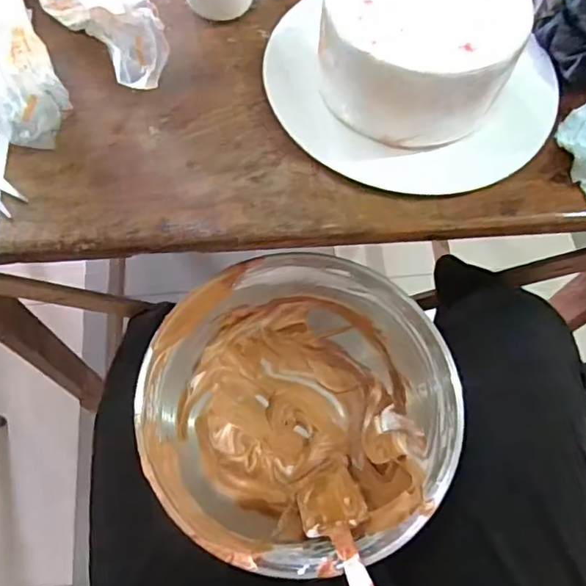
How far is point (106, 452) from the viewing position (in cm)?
50.2

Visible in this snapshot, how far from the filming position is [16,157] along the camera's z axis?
435mm

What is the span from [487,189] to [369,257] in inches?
36.05

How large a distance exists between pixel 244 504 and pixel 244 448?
0.05m

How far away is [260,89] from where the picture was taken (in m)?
0.47

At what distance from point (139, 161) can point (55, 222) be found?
0.08 metres

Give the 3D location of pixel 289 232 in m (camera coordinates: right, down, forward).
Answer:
(-0.003, -0.045, 0.420)

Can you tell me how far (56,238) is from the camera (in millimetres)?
413

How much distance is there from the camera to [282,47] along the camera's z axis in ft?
1.63

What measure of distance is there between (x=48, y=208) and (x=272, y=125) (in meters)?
0.19

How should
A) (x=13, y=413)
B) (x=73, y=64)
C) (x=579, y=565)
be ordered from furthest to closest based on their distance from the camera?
(x=13, y=413) → (x=73, y=64) → (x=579, y=565)

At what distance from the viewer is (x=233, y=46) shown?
495mm

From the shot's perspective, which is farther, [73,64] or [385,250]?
[385,250]

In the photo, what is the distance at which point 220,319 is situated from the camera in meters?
0.49

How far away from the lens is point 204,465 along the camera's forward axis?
46.2cm

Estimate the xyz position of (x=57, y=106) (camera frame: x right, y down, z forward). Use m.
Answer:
(-0.184, -0.145, 0.439)

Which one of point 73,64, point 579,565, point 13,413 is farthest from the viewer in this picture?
point 13,413

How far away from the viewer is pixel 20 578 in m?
1.09

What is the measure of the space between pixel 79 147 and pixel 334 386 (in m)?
0.30

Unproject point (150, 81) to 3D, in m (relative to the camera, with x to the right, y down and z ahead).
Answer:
(-0.111, -0.164, 0.439)

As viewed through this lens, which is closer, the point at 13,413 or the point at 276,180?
the point at 276,180

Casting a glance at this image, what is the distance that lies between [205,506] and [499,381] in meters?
0.25

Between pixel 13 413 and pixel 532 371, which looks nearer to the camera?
pixel 532 371
